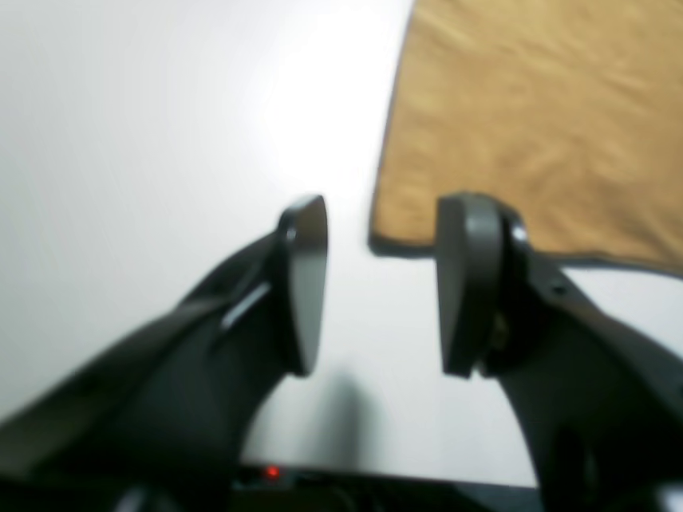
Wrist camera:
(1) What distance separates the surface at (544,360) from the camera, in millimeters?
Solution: 79 mm
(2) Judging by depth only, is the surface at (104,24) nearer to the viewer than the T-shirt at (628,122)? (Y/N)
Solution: Y
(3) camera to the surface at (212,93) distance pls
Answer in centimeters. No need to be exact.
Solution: 17 cm
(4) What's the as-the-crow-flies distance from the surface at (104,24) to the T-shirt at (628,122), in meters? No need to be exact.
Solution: 0.24 m
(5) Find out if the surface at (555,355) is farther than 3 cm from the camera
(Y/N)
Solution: Y
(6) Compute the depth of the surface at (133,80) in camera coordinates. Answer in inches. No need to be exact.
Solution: 6 in
